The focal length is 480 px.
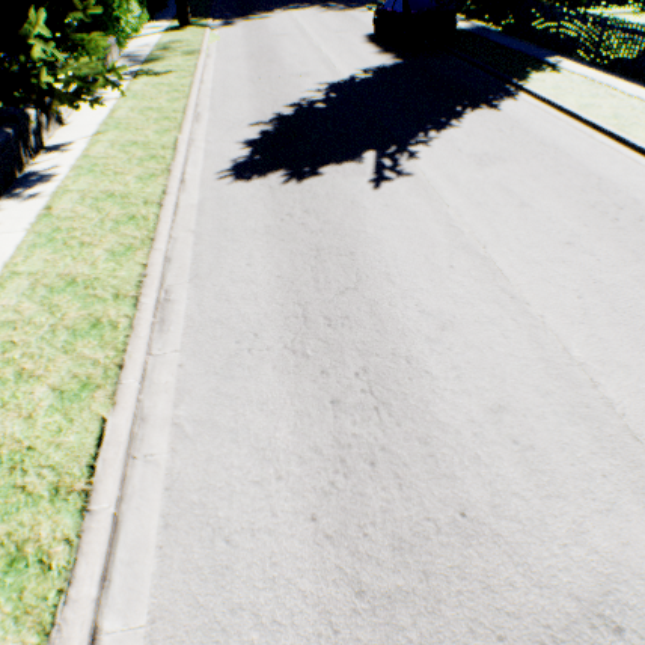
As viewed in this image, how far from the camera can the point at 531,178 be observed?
27.6 feet

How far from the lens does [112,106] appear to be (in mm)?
12765

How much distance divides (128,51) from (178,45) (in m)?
1.95

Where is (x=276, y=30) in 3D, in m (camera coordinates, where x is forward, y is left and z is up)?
(22.47, 2.10, 13.55)

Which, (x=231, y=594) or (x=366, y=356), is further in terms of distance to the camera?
(x=366, y=356)

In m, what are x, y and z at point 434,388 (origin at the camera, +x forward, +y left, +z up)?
(4.66, -1.10, -0.64)

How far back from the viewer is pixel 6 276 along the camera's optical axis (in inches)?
251

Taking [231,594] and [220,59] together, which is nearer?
[231,594]

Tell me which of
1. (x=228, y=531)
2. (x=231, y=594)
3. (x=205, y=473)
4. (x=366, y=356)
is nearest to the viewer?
(x=231, y=594)

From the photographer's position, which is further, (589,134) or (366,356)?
(589,134)

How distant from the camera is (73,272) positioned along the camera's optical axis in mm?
6409

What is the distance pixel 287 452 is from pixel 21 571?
6.64 ft

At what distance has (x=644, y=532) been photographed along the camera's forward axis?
3459 mm

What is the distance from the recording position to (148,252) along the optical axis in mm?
6729

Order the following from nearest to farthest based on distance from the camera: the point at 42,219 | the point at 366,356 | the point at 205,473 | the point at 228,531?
the point at 228,531
the point at 205,473
the point at 366,356
the point at 42,219

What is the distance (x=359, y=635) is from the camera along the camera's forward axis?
3.06 meters

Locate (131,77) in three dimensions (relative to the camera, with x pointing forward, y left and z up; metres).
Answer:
(15.35, 5.98, 7.72)

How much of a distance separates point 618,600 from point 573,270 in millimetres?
4119

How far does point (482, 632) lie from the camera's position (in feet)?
9.93

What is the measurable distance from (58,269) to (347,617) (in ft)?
18.4

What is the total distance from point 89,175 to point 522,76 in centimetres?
1201

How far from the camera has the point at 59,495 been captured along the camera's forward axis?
383 cm

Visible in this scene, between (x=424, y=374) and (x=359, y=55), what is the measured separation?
53.4 feet
